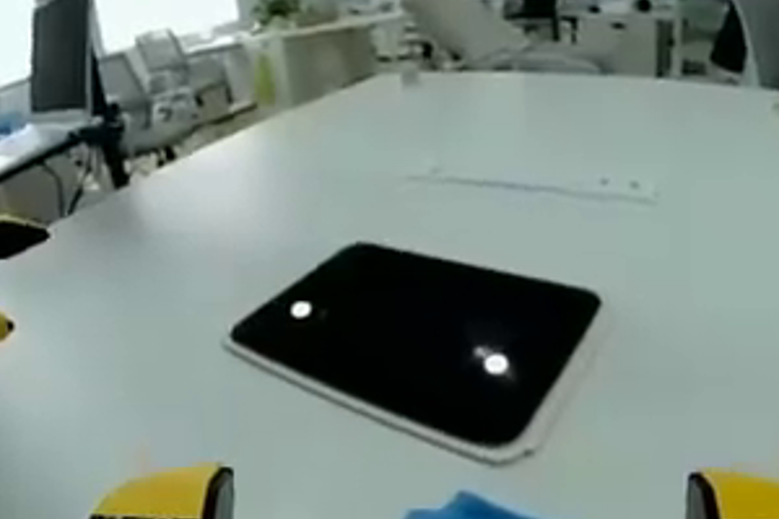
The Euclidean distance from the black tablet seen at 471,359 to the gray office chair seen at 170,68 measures 157.0 inches.
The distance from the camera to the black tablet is 13.0 inches.
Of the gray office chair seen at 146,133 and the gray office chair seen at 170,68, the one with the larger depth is the gray office chair seen at 170,68.
